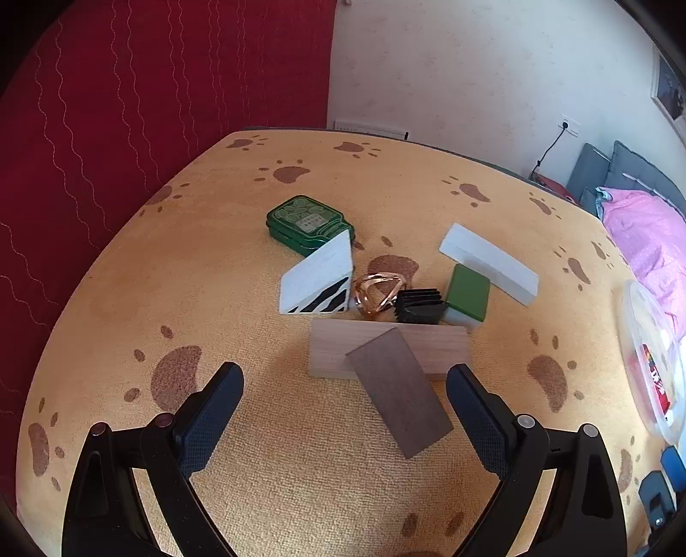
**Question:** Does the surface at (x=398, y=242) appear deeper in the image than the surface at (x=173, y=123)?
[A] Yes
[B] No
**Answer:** B

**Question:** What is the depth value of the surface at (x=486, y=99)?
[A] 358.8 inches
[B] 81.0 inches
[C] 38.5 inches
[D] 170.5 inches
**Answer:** C

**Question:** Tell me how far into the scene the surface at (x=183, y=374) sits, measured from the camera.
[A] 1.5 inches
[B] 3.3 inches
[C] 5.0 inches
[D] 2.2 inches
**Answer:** C

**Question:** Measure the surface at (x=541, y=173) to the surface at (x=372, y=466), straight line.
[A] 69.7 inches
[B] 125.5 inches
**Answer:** A

